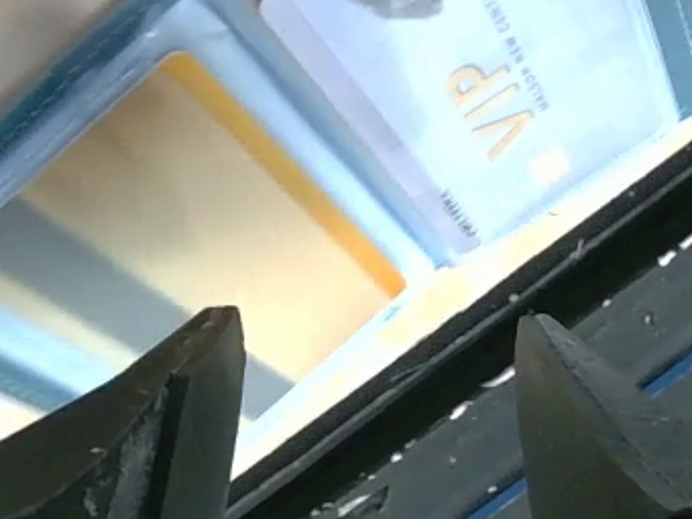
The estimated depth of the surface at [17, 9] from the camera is 13.5 centimeters.
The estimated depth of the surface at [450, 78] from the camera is 16.6 centimeters.
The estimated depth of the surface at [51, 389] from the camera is 17.9 centimeters.
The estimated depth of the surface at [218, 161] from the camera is 15.7 centimeters.
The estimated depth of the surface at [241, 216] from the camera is 16.8 centimeters.
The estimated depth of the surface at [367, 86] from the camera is 16.0 centimeters.
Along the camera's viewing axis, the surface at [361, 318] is 20.2 centimeters out.
